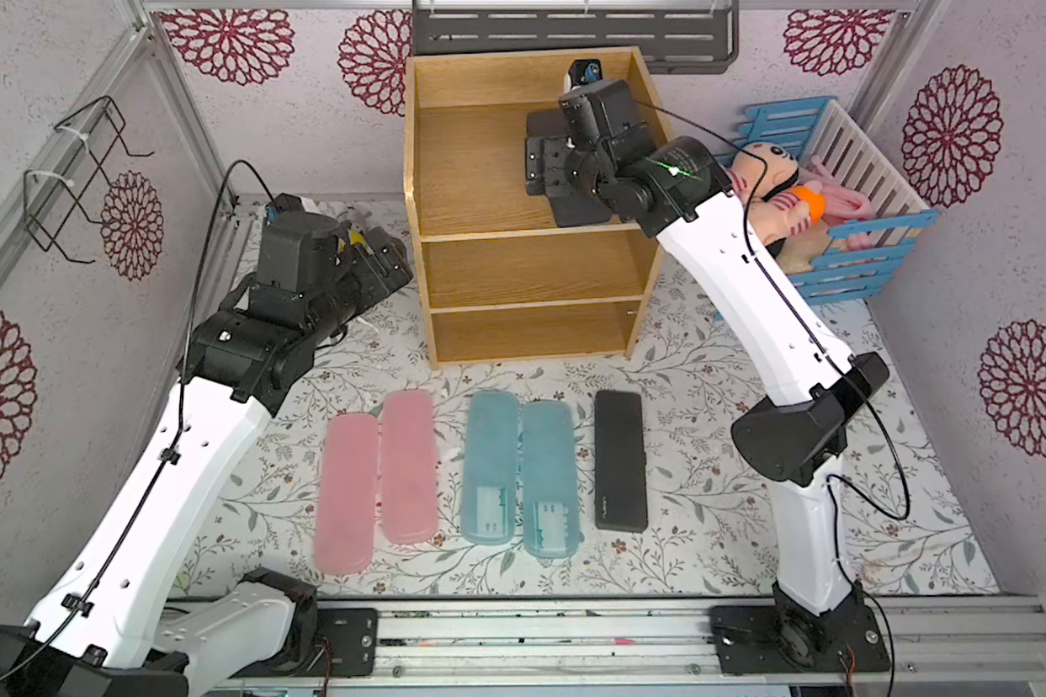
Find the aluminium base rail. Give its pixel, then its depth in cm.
(598, 648), 76.1 cm
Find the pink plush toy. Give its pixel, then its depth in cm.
(842, 204), 104.7 cm
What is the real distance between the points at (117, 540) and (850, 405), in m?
0.585
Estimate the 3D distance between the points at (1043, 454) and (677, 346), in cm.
46.8
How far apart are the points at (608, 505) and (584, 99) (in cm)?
55.0
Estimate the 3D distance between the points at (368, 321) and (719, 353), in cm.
57.9
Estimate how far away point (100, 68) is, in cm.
88.9
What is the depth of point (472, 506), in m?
0.848
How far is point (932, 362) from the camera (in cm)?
96.9
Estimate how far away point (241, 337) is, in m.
0.488
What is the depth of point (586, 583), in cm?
80.2
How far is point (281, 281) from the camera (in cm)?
52.0
